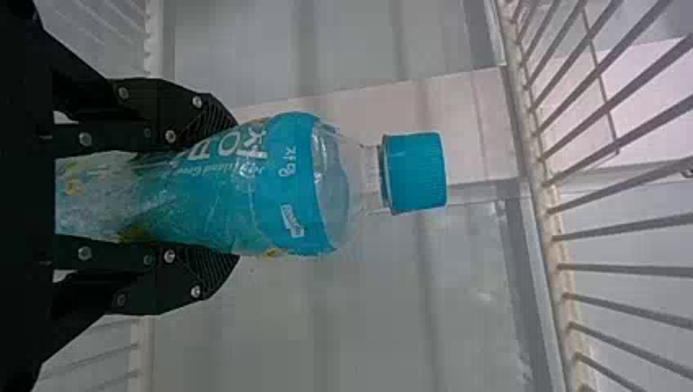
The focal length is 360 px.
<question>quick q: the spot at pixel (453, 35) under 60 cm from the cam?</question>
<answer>yes</answer>
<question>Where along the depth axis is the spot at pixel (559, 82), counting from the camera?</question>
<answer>The spot at pixel (559, 82) sits about 22.9 cm away.</answer>
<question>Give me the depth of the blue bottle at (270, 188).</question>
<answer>It's roughly 11.8 cm from the lens.</answer>
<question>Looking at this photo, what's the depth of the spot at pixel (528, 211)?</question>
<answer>25.4 cm from the camera.</answer>
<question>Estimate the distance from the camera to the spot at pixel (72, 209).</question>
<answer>The camera is 15.2 cm from the spot at pixel (72, 209).</answer>
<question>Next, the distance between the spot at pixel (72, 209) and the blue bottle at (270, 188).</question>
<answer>10.0 cm</answer>
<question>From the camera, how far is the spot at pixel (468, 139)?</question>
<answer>Its depth is about 25.9 cm.</answer>
